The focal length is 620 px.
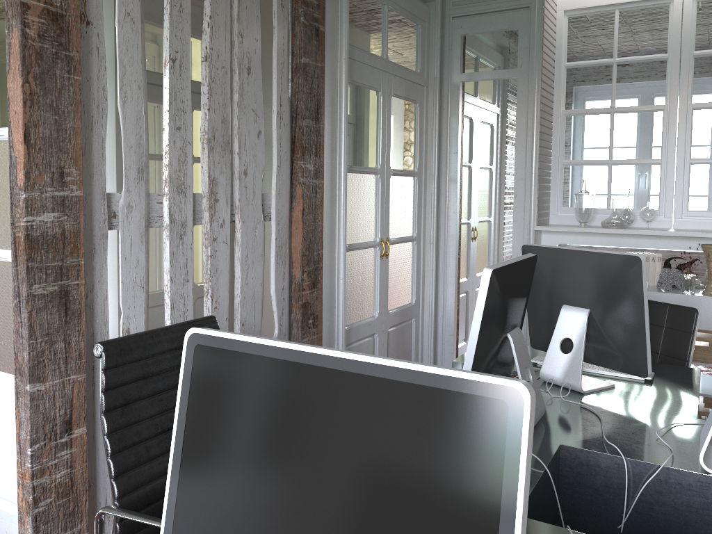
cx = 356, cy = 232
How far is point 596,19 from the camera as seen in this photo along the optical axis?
392cm

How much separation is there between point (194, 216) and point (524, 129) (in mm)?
2341

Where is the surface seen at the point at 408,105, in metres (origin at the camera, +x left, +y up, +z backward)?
(-0.32, 0.78, -3.79)

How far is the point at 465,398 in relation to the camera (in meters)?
0.66

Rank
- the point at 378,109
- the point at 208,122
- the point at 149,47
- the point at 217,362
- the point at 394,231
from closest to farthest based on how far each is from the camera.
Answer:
the point at 217,362, the point at 208,122, the point at 378,109, the point at 394,231, the point at 149,47

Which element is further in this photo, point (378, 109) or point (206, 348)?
point (378, 109)

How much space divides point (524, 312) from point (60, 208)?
1.40 meters

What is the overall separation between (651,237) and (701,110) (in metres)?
0.81

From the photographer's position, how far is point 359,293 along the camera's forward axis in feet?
11.0

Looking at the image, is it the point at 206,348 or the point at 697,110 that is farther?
the point at 697,110

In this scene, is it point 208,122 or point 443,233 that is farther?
point 443,233

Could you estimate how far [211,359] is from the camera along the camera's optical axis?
84 cm

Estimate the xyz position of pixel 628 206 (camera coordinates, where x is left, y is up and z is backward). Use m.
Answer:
(-1.66, 0.16, -3.75)

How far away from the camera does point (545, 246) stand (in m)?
2.27

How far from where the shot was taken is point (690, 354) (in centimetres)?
266

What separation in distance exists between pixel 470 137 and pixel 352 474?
4.28 m

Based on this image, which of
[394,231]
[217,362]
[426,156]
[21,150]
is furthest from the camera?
[426,156]

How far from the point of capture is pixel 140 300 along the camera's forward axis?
6.71 feet

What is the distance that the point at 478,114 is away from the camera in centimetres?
485

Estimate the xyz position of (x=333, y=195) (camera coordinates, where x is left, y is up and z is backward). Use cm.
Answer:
(11, 18, -297)

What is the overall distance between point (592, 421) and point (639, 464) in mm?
265

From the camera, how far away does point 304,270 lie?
2794mm

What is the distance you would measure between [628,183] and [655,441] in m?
2.52
